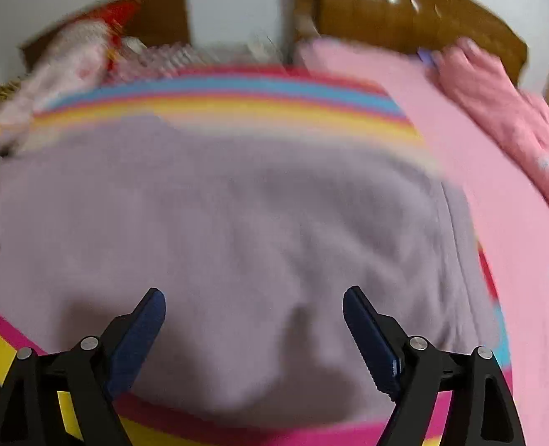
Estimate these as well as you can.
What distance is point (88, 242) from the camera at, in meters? 0.163
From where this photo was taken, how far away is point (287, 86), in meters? 0.398
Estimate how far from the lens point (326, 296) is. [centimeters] 16.2
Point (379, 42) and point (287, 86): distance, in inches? 45.5
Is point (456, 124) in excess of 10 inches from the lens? Yes
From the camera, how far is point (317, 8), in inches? 39.3
